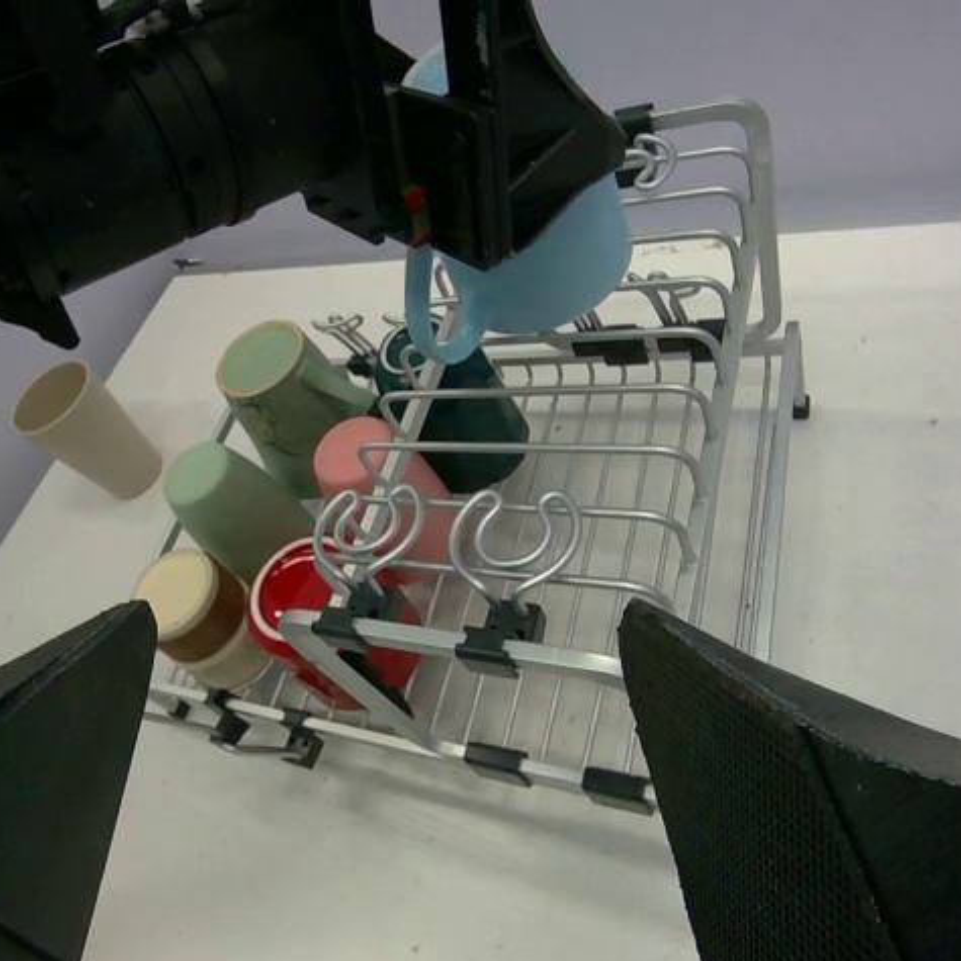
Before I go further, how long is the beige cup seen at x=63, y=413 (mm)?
143mm

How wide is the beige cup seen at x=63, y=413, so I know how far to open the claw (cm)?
7cm

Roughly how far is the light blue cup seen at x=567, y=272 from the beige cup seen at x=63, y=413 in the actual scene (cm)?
51cm

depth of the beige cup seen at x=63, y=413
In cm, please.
69cm

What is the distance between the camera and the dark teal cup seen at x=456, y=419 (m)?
0.51m

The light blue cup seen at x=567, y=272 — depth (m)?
0.32m

